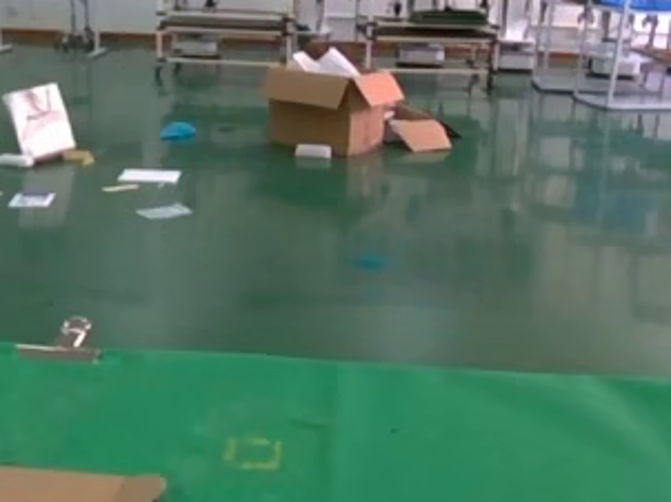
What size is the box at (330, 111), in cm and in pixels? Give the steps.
Real span ≈ 58.3 cm
Opposite edges: (270, 108), (386, 114)
Apparent span = sqrt((386 - 270)^2 + (114 - 108)^2) = 116 px
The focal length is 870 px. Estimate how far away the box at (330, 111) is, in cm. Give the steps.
Distance from the camera = focal length * real span / apparent span = 870 * 58.3 / 116 = 437.2 cm
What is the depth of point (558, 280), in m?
3.291
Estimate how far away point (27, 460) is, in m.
0.607
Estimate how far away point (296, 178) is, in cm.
423.7
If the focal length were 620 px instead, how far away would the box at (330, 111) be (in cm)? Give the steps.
Distance from the camera = focal length * real span / apparent span = 620 * 58.3 / 116 = 311.6 cm
